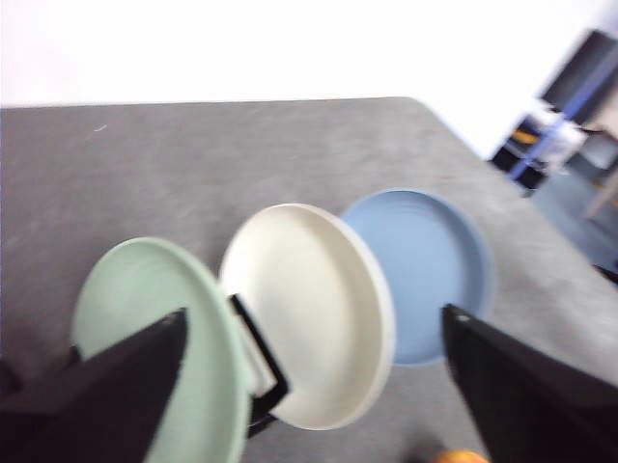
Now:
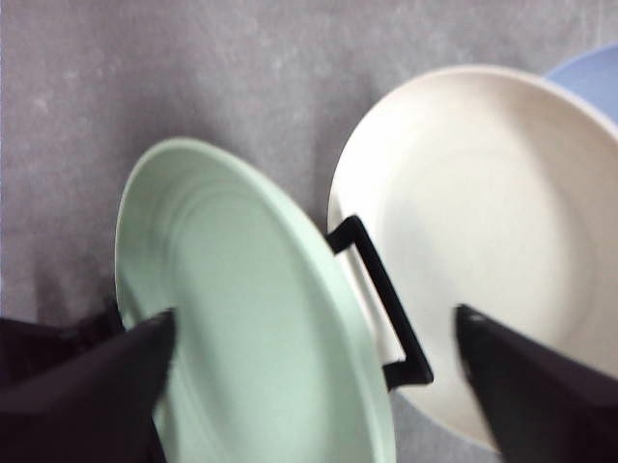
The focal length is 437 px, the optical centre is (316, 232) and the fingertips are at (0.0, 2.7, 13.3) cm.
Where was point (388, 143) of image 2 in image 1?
[251, 249]
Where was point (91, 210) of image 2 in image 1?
[48, 311]
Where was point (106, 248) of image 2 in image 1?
[59, 336]
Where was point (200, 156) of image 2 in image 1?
[148, 246]
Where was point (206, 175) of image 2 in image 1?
[151, 257]
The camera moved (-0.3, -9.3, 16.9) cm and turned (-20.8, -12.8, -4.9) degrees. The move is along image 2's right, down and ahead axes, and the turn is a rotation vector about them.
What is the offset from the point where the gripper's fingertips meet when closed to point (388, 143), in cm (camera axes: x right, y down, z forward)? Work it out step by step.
Same point in image 1: (251, 249)
Lens distortion: small
Without the rotation = (251, 249) rotated by (20.8, 12.8, 4.9) degrees = (355, 84)
Disparity in y = 84 - 143 = -59 px
Pixels from centre = 84 - 232 = -148 px
Depth = (focal length * move down - pixels from centre * move ahead) / disparity = (437 * (-9.3) - (-148) * 16.9) / (-59) = (-4064.1 - (-2501.2)) / (-59) = -1562.9 / (-59) = 26.5 cm
Right of the camera = (x - centre x) * depth / focal length = (388 - 316) * 26.5 / 437 = 4.4 cm
Down from the camera = (y - centre y) * depth / focal length = (143 - 232) * 26.5 / 437 = -5.4 cm
Offset = (right, down, depth) - fingertips = (4.4, -5.4, 26.5) - (0.0, 2.7, 13.3) = (4.4, -8.1, 13.2) cm
Would the fingertips close on that exact spot? no
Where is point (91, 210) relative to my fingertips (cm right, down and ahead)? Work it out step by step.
Same point in image 1: (48, 311)
Lens distortion: small
Without the rotation = (48, 311) rotated by (20.8, 12.8, 4.9) degrees = (168, 133)
Disparity in x = 168 - 91 = 77 px
Pixels from centre = 168 - 316 = -148 px
Depth = (focal length * move right - pixels from centre * move ahead) / disparity = (437 * (-0.3) - (-148) * 16.9) / 77 = (-131.1 - (-2501.2)) / 77 = 2370.1 / 77 = 30.8 cm
Right of the camera: about -15.7 cm
Down from the camera: about -1.5 cm
Offset = (right, down, depth) - fingertips = (-15.7, -1.5, 30.8) - (0.0, 2.7, 13.3) = (-15.7, -4.2, 17.5) cm
Would the fingertips close on that exact spot? no
